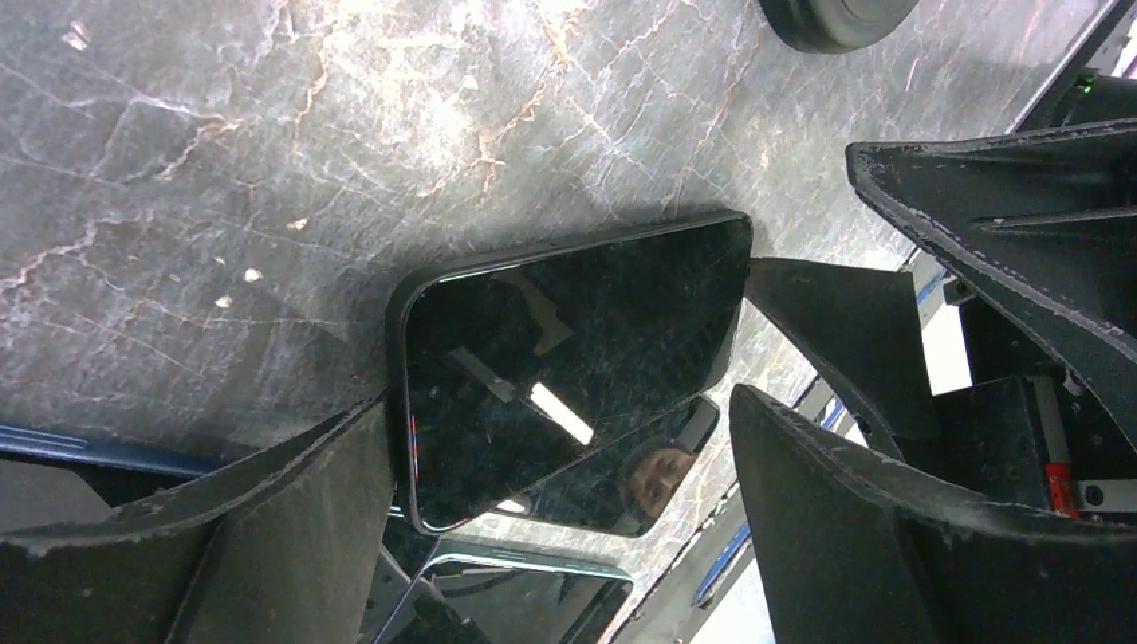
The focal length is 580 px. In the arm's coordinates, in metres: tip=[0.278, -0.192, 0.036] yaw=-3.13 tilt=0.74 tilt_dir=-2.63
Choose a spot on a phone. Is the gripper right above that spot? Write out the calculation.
Phone: pixel (562, 338)
Going straight down, the gripper lands at: (528, 363)
Error right in the image ≈ 0.012 m
Error up in the image ≈ 0.003 m
Image right, in the arm's axes = (cos(yaw), sin(yaw)) = (cos(-3.13), sin(-3.13)) = (-1.000, -0.012)
Image up, in the arm's axes = (-sin(yaw), cos(yaw)) = (0.012, -1.000)
Move = error right × image right + error up × image up = 0.012 × (-1.000, -0.012) + 0.003 × (0.012, -1.000) = (-0.012, -0.003) m
New position = tip + move = (0.278, -0.192) + (-0.012, -0.003) = (0.266, -0.195) m
Length of the move = √((-0.012)² + (-0.003)²) = 0.012 m
Lined up (within 0.02 m)? 0.012 < 0.02, so yes
